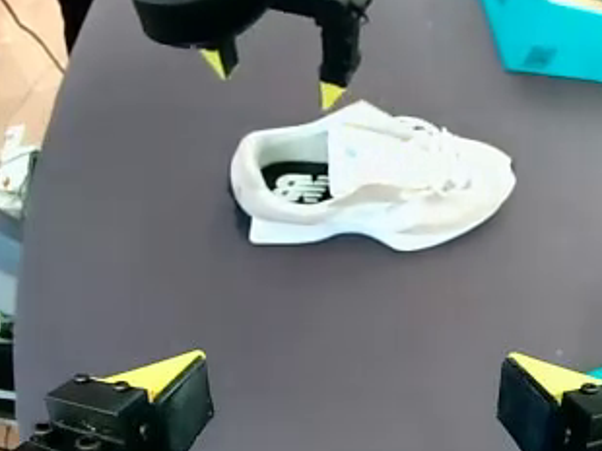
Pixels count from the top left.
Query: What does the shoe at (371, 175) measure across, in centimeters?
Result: approx. 12.5 cm
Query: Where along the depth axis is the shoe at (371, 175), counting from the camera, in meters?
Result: approx. 0.351 m
